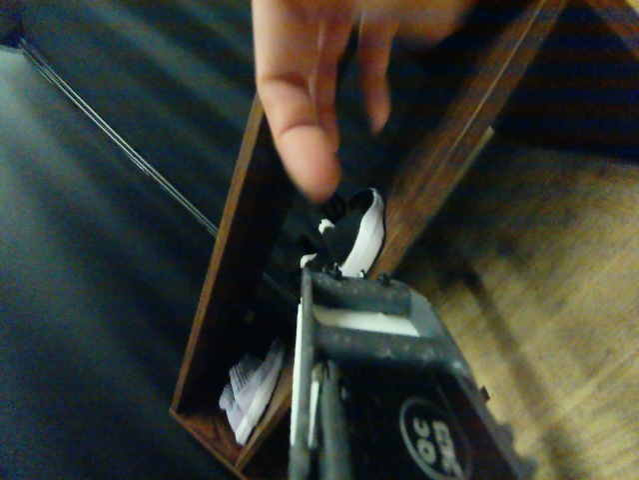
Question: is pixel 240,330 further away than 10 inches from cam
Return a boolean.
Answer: true

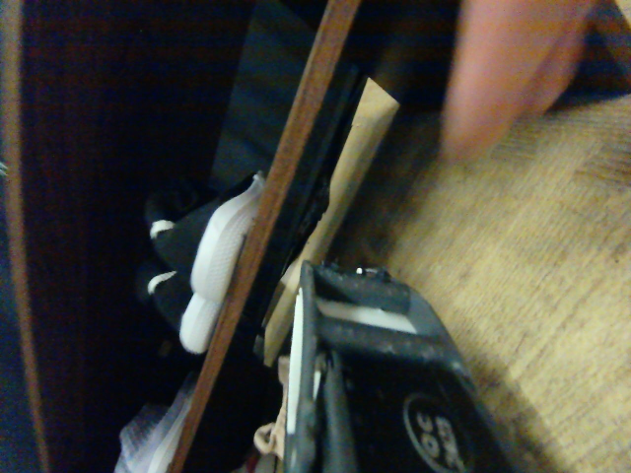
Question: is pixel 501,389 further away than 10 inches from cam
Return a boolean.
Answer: false

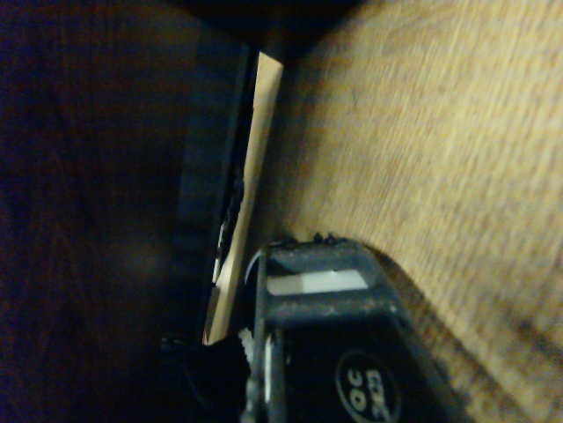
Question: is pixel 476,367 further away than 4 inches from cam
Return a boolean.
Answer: false

